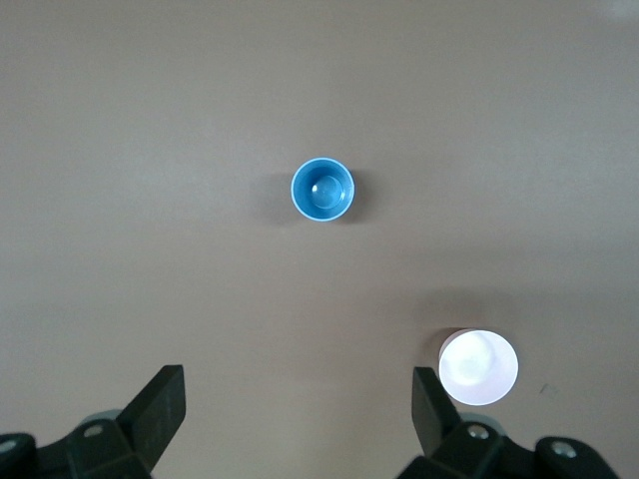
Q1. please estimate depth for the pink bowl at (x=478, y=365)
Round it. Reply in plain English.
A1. The photo places the pink bowl at (x=478, y=365) at a depth of 24 inches.

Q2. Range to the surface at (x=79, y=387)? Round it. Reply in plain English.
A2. The z-distance from the camera to the surface at (x=79, y=387) is 26 inches.

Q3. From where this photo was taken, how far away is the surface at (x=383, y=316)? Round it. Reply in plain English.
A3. The surface at (x=383, y=316) lies at roughly 24 inches from the camera.

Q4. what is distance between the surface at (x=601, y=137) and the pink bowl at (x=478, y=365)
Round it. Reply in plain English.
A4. Measured point to point, the surface at (x=601, y=137) and the pink bowl at (x=478, y=365) are 16 inches apart.

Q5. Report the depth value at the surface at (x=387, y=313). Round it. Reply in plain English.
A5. The distance from the camera to the surface at (x=387, y=313) is 24 inches.

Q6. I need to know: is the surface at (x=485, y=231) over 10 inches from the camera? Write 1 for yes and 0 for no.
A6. 1

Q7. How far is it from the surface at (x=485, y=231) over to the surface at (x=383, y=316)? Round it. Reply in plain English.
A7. The surface at (x=383, y=316) lies at a distance from the surface at (x=485, y=231) of about 8 inches.

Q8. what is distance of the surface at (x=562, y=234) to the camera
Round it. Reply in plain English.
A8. The distance from the camera to the surface at (x=562, y=234) comes out to 24 inches.

